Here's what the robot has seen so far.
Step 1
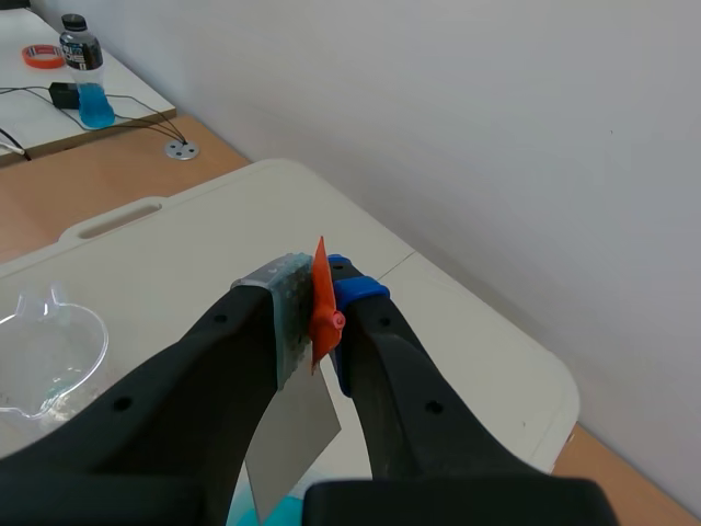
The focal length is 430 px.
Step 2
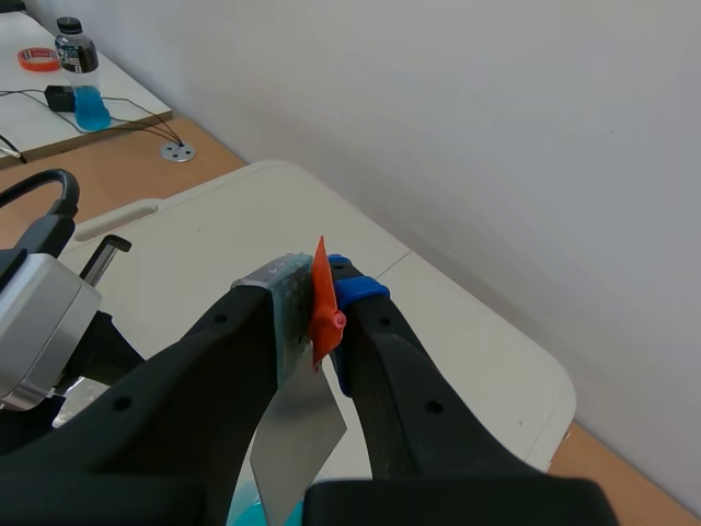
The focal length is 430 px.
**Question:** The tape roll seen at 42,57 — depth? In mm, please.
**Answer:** 1072 mm

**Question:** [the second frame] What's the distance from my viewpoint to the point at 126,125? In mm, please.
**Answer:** 983 mm

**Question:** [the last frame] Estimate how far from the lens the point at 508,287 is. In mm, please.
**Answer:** 682 mm

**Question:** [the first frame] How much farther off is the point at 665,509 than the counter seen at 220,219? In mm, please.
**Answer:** 97 mm

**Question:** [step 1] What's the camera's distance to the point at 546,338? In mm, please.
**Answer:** 683 mm

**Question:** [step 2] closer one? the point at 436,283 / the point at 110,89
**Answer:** The point at 436,283

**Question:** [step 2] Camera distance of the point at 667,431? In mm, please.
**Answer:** 620 mm

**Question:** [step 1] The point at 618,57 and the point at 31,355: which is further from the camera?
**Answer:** The point at 618,57

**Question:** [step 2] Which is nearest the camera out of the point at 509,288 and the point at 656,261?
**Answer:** The point at 656,261

